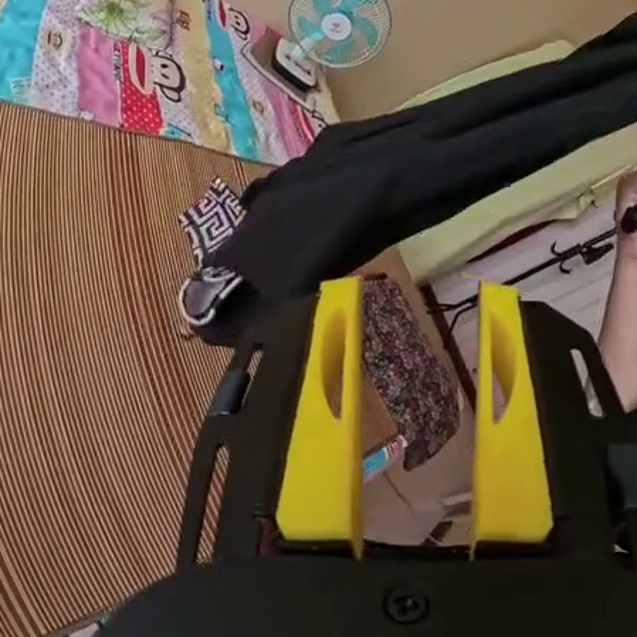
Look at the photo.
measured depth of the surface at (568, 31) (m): 1.70
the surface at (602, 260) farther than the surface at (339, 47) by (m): 0.56
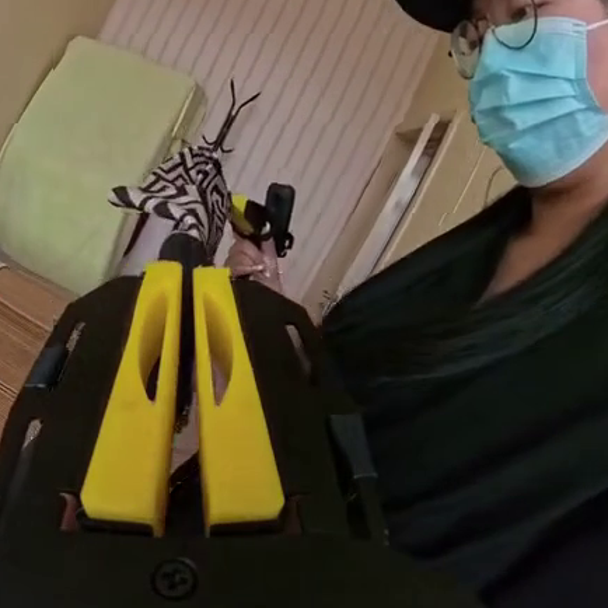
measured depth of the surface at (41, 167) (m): 1.96
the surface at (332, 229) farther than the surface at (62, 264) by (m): 0.63
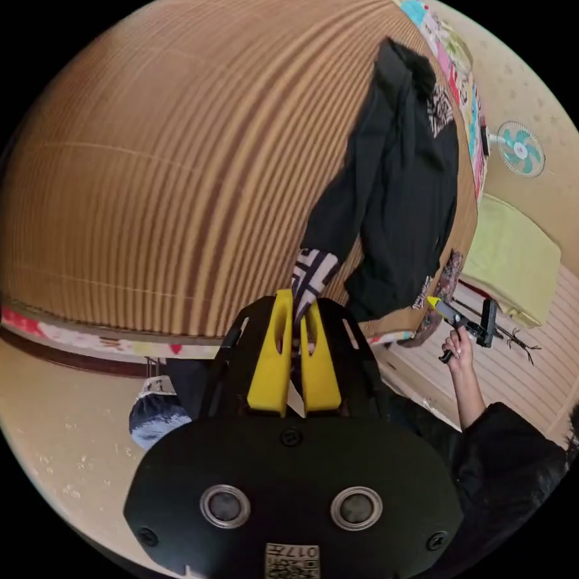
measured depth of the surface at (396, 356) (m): 2.06
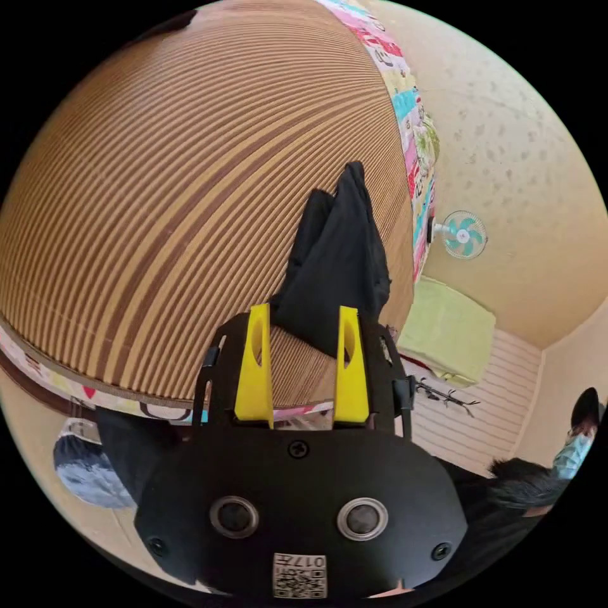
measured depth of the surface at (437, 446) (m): 1.48
